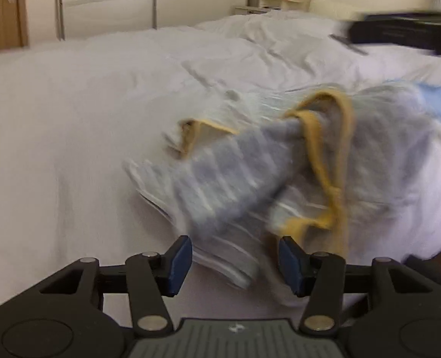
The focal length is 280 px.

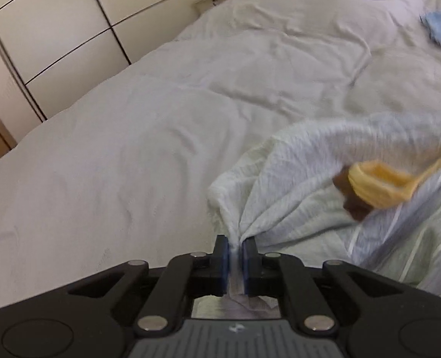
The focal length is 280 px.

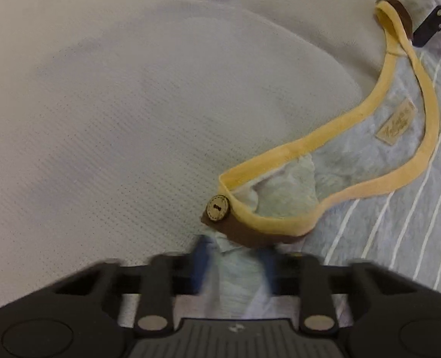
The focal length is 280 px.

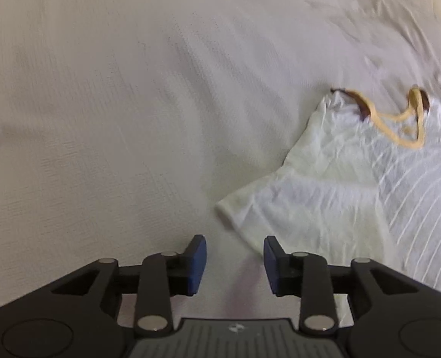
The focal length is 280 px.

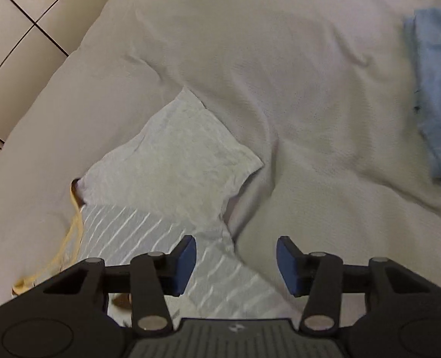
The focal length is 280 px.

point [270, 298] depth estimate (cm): 22.3
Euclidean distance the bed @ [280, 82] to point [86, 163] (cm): 34.7
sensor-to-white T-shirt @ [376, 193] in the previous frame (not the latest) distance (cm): 25.9
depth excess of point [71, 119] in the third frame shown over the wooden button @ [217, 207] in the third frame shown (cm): 4.6
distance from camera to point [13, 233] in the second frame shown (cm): 46.0
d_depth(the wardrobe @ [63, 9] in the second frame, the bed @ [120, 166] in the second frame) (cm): 122.5
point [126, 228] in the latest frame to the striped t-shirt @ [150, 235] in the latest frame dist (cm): 4.1
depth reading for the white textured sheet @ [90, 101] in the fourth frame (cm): 20.2
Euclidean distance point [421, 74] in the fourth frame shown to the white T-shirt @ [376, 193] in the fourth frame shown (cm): 50.0
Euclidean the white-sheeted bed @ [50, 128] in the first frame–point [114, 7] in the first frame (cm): 219.4
